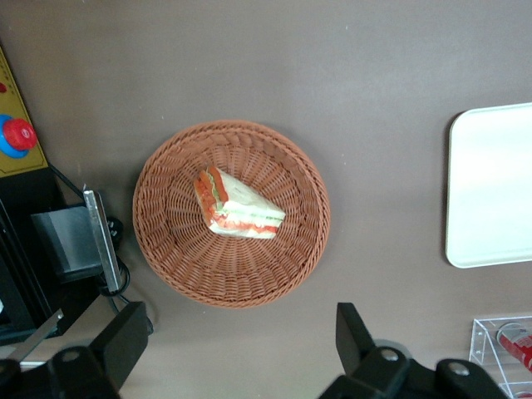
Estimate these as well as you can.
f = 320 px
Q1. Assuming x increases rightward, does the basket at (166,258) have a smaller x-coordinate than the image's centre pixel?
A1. yes

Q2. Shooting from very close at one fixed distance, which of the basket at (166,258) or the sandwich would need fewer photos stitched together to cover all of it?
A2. the sandwich

